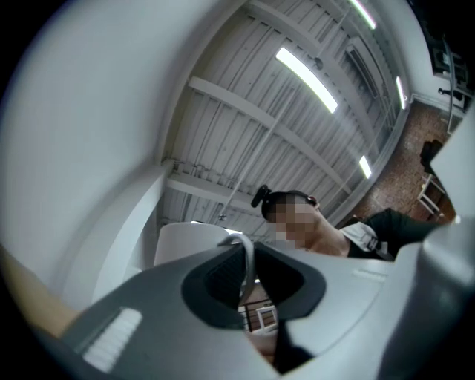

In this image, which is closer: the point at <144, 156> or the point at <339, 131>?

point at <144, 156>

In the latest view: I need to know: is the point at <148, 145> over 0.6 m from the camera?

Yes

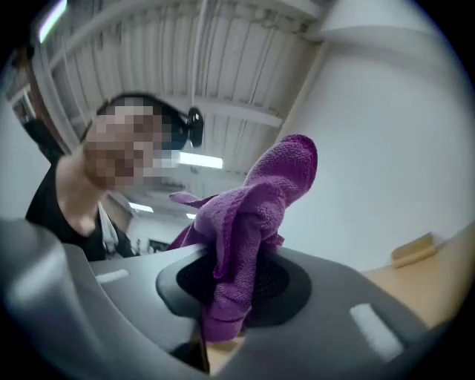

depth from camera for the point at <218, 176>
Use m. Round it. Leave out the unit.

2.7

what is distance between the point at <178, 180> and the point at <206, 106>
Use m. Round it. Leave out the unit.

2.4

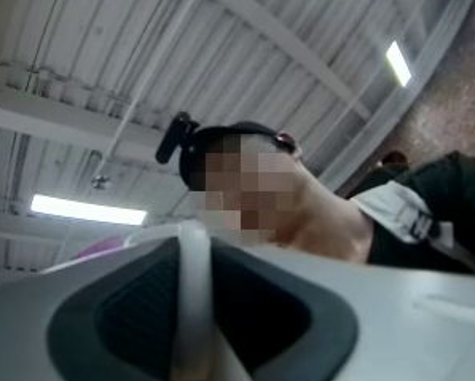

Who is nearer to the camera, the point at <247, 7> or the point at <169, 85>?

point at <247, 7>

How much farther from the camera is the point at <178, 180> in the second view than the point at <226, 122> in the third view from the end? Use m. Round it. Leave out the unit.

1.5

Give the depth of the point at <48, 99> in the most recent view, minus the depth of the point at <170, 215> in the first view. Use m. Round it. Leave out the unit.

-1.0

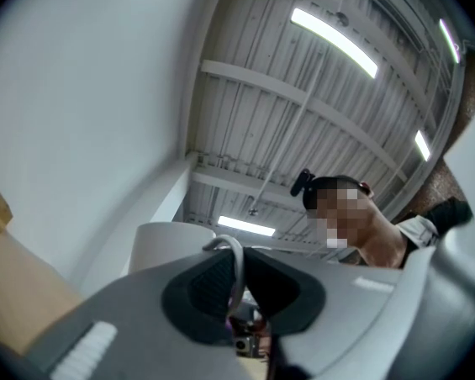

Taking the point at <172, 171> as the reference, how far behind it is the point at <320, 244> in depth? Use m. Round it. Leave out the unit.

1.9

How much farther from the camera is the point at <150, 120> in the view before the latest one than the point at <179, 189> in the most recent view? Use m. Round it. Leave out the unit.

0.6

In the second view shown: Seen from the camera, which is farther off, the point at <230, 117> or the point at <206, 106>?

point at <230, 117>

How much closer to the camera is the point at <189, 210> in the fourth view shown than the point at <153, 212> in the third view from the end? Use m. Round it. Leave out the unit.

1.3

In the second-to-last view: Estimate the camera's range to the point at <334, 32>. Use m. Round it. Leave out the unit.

2.3

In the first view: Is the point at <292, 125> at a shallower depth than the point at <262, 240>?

Yes

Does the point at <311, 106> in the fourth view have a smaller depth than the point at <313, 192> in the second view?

No

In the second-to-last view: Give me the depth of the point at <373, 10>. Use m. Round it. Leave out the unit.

2.4

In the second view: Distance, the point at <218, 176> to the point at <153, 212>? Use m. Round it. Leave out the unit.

3.7

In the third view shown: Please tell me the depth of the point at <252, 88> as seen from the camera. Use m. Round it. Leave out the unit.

2.4

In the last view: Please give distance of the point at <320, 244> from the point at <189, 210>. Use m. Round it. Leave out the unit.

3.9

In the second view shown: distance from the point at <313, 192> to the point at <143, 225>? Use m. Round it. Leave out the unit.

5.7

